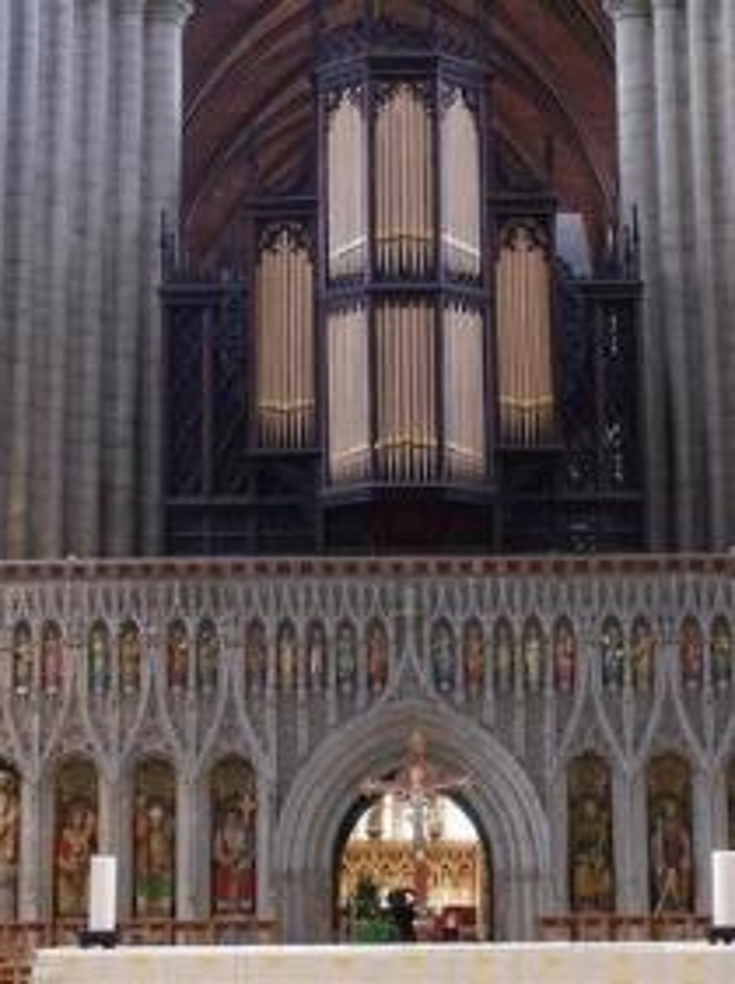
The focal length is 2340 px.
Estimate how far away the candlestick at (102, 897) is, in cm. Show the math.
Opposite edges: (102, 853), (101, 932)
True span ~ 32.7 cm
Apparent span = sqrt((102 - 101)**2 + (932 - 853)**2) = 79 px
Distance from the camera = focal length * true span / apparent span = 2340 * 32.7 / 79 = 968.6 cm
